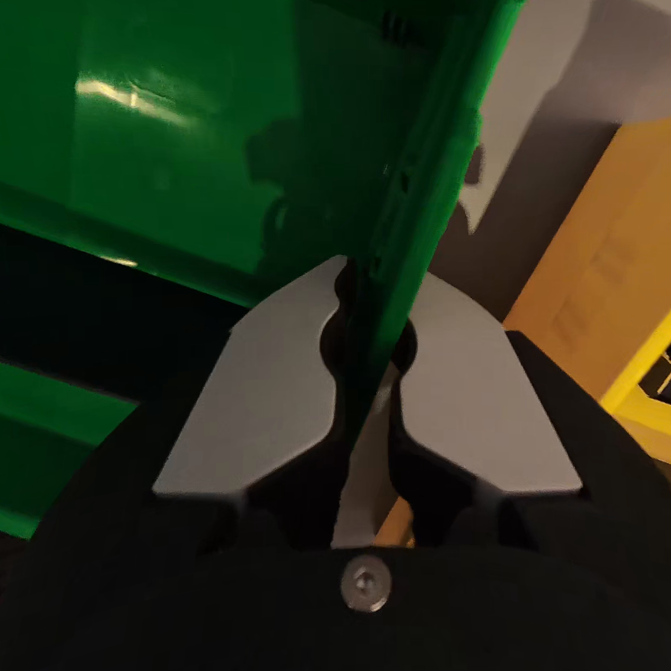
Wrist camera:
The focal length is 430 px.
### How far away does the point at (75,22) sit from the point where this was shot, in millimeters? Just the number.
162

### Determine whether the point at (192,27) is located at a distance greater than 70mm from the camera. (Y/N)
Y

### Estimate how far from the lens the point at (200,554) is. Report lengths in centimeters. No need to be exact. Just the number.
6

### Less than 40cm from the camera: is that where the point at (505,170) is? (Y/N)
Y

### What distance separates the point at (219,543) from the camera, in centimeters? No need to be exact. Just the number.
7

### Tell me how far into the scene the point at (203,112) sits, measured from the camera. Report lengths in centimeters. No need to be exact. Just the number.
17

